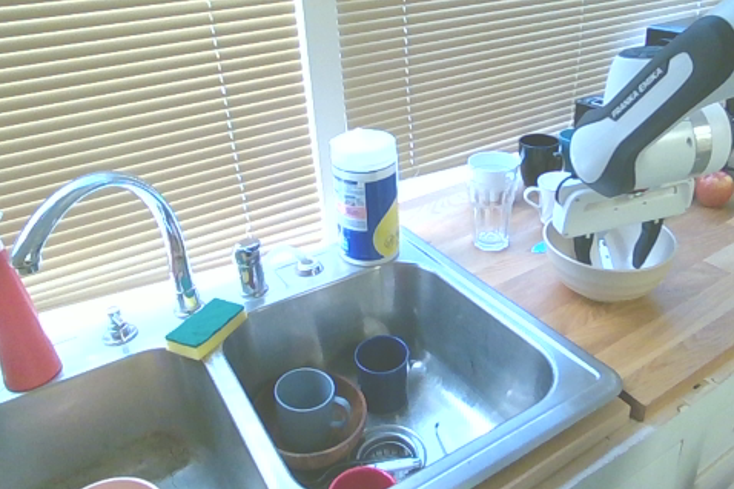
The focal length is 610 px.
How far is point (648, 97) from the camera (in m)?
0.569
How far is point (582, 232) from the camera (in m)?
0.833
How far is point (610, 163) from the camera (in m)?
0.632
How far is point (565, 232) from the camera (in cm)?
82.5
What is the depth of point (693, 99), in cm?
52.7
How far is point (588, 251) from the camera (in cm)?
86.1
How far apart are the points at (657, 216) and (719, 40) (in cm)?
40.3
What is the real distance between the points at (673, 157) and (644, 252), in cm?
28.5
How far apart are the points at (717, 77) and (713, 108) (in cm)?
17.4
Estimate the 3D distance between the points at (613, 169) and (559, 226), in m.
0.200
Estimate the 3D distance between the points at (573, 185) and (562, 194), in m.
0.018
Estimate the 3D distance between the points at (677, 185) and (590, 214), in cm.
12.8
